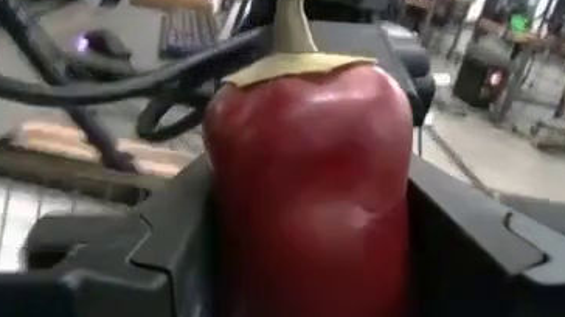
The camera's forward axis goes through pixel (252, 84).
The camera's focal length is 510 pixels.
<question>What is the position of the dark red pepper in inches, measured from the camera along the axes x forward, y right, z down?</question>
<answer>[3.2, 0.3, 0.3]</answer>
